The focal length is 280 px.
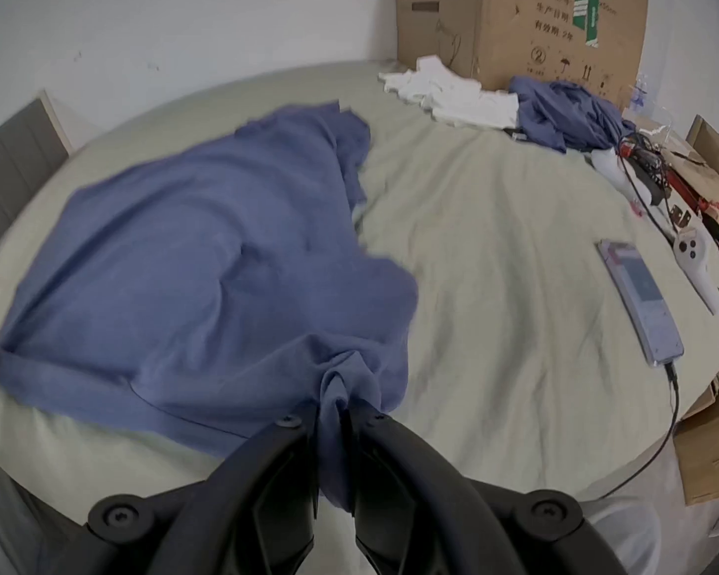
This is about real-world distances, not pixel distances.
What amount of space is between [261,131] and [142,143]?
435mm

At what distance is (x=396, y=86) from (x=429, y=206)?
43.7 cm

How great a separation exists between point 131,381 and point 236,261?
13.9 cm

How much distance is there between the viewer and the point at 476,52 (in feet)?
1.291

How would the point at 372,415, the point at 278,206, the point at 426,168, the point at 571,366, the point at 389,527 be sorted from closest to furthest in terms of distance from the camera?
the point at 389,527 < the point at 372,415 < the point at 571,366 < the point at 278,206 < the point at 426,168

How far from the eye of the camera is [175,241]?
0.254 m

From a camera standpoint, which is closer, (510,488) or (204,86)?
(510,488)

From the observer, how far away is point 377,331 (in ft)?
0.637

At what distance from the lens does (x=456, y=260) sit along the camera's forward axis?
0.238 metres

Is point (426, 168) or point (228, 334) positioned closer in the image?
point (228, 334)

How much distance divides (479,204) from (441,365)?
0.187 meters

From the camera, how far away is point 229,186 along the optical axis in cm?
30.2

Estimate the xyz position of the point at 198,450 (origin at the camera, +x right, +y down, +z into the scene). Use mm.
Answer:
(-103, 109, 145)

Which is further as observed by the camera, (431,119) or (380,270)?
(431,119)

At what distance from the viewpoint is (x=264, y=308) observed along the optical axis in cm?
20.4

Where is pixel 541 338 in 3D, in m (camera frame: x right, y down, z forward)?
(0.144, 0.041, 0.191)

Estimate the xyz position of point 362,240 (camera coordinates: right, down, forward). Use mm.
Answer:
(3, -43, 256)

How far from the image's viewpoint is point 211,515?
41 millimetres

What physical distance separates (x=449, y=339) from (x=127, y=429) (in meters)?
0.253

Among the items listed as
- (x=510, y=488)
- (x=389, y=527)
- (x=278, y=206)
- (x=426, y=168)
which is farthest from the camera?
(x=426, y=168)

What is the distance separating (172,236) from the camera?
25.8 centimetres

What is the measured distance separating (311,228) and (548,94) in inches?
20.20

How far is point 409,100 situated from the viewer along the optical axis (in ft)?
1.571
